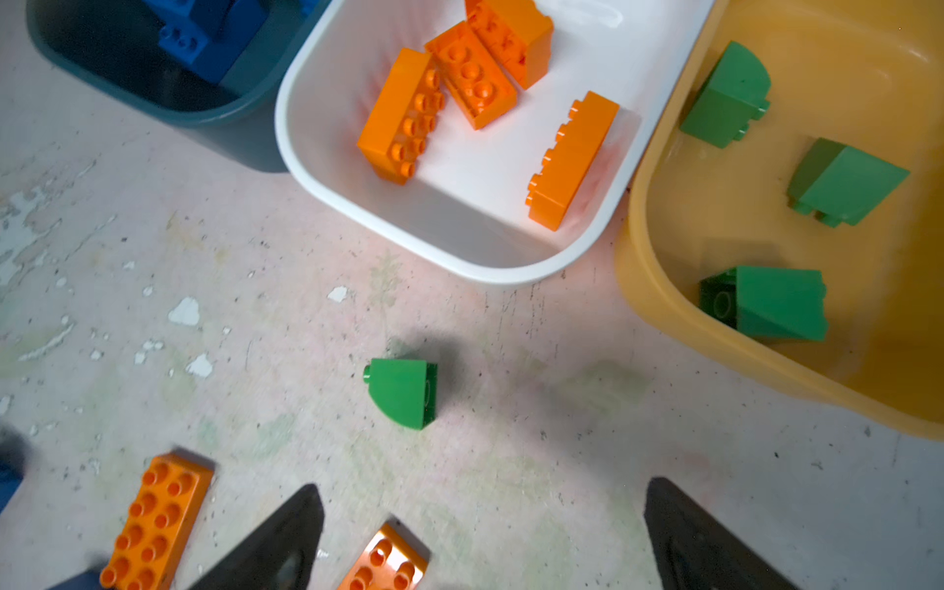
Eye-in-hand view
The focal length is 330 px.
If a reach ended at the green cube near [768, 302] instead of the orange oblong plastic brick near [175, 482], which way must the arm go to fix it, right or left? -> left
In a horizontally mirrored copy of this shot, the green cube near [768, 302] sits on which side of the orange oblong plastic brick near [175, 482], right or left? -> left
